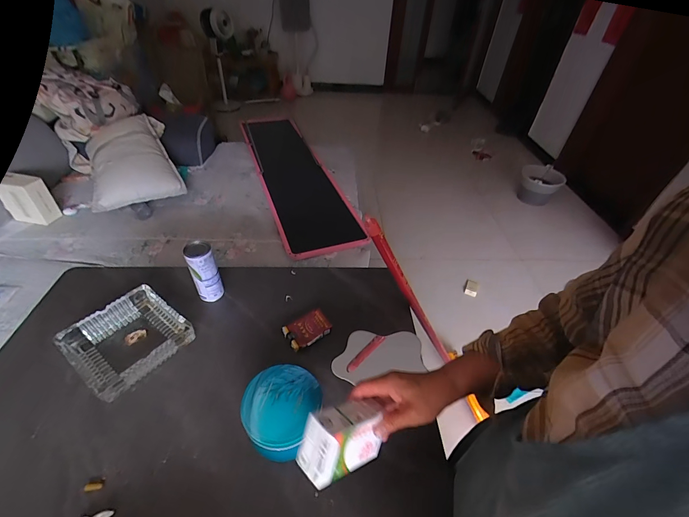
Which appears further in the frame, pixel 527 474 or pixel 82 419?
pixel 82 419

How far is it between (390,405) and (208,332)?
40.4cm

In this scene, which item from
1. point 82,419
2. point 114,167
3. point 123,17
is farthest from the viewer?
point 123,17

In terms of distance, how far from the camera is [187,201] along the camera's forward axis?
1.444m

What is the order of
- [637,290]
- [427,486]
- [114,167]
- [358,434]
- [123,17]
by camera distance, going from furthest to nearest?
[123,17], [114,167], [427,486], [358,434], [637,290]

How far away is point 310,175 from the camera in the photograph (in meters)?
1.674

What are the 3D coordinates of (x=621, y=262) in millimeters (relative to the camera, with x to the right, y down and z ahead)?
(208, 3, 243)

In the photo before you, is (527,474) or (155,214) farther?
(155,214)

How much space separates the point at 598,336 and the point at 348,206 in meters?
1.313

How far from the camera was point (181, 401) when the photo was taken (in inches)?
21.34

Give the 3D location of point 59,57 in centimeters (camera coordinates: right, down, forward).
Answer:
(-148.5, -104.5, 167.9)

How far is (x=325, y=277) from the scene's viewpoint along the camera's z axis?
75.8 centimetres

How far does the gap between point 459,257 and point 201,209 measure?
51.89 inches

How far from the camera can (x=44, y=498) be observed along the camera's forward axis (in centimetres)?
44.0

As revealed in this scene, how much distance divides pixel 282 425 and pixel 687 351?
1.426 feet

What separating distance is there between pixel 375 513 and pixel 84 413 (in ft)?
1.586

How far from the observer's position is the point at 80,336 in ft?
1.977

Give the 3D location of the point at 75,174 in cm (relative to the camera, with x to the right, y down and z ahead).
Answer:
(-129.4, -40.4, 155.2)

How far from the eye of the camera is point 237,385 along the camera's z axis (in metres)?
0.572

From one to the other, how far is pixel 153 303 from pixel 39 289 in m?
0.706

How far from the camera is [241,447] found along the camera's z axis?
1.635 feet

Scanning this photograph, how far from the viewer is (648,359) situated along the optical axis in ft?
0.634

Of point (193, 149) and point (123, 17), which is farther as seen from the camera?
point (123, 17)
